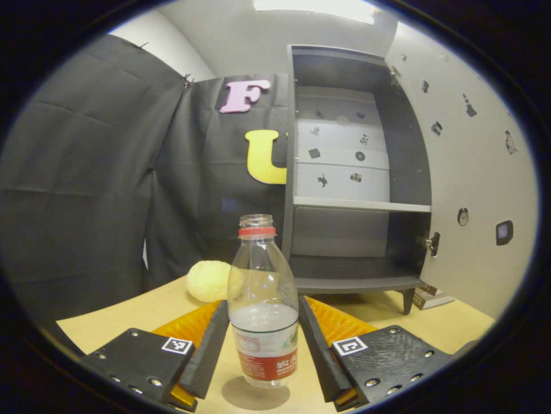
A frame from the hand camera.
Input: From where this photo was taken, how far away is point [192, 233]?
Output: Point [192, 233] lies at roughly 18.1 cm from the camera.
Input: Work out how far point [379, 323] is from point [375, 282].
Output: A string stretched from point [379, 323] to point [375, 282] would measure 3.6 cm.
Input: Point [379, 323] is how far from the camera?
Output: The distance from the camera to point [379, 323] is 8.1 cm.
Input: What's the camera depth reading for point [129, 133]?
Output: The camera sees point [129, 133] at a depth of 13.6 cm.
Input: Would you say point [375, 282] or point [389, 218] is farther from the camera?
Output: When point [375, 282] and point [389, 218] are compared by camera distance, the farther is point [389, 218].
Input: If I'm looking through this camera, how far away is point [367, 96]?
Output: Measured from the camera, point [367, 96] is 14.0 cm away.
